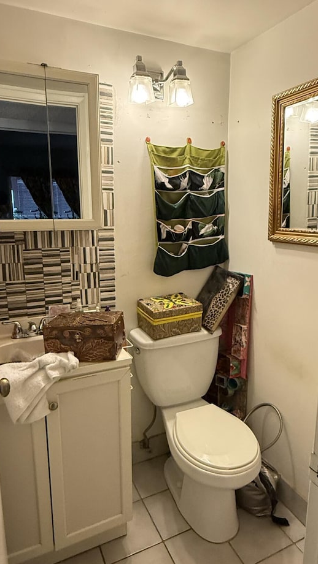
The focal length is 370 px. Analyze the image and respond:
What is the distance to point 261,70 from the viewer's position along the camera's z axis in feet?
5.70

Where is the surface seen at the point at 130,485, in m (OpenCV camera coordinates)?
(-0.12, 0.86, 1.59)

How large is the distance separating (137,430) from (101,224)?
1.18m

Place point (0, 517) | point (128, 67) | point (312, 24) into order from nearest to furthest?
1. point (0, 517)
2. point (312, 24)
3. point (128, 67)

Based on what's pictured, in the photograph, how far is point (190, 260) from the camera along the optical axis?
6.58ft

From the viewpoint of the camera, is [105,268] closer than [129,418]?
No

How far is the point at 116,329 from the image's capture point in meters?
1.47

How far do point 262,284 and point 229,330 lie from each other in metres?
0.38

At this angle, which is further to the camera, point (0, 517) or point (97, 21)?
point (97, 21)

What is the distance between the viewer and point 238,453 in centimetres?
153

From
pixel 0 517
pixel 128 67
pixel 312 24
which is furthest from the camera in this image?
pixel 128 67

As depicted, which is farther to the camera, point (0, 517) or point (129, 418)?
point (129, 418)

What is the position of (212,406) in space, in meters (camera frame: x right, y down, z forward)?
(0.27, 0.63, 1.90)

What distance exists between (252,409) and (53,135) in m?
1.66

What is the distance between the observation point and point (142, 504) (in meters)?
1.85

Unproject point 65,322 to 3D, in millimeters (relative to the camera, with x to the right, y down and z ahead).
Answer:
(-360, 156, 1457)

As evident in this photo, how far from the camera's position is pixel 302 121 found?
61.1 inches

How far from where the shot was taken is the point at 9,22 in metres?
1.51

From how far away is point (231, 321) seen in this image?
2091 millimetres

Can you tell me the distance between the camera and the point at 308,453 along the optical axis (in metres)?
1.69

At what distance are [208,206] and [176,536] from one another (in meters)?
1.59

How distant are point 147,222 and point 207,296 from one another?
53 cm

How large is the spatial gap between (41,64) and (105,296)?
1056 mm
